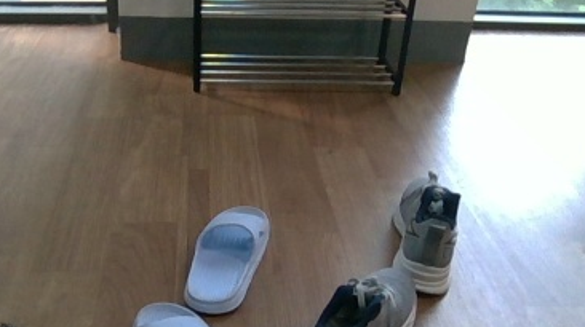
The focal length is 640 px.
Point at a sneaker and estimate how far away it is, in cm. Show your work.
Pixel: (424, 217)
Endpoints: (399, 230), (456, 235)
Apparent size = sqrt((456 - 399)**2 + (235 - 230)**2) = 57 px
Physical size ~ 8.2 cm
Distance from the camera = focal length * physical size / apparent size = 640 * 8.2 / 57 = 92.1 cm
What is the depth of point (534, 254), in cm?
96.8
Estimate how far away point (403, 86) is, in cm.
156.2
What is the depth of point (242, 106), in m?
1.446
